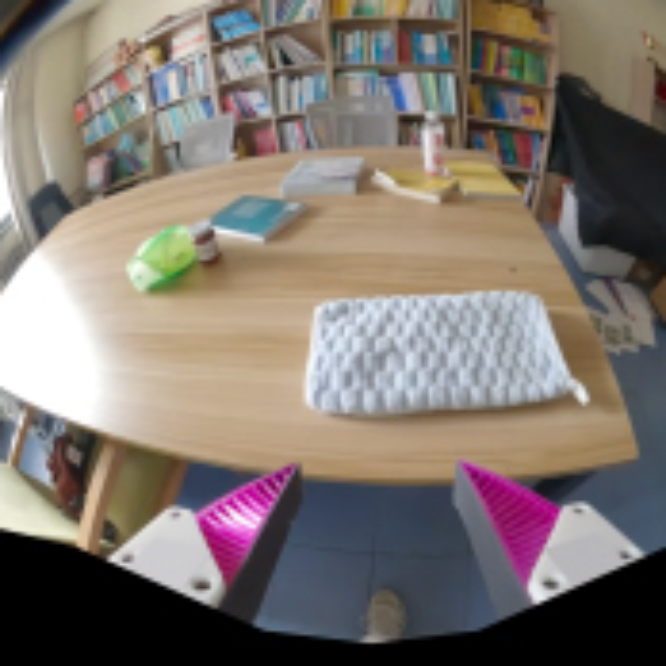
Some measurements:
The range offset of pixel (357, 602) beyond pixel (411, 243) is 4.0 inches.
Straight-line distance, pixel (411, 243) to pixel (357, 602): 40.2 inches.
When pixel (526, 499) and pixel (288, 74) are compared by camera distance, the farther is pixel (288, 74).
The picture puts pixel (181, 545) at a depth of 3.1 inches.
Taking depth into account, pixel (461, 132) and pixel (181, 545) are 91.7 inches apart.
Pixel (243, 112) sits 75.1 inches from the camera.
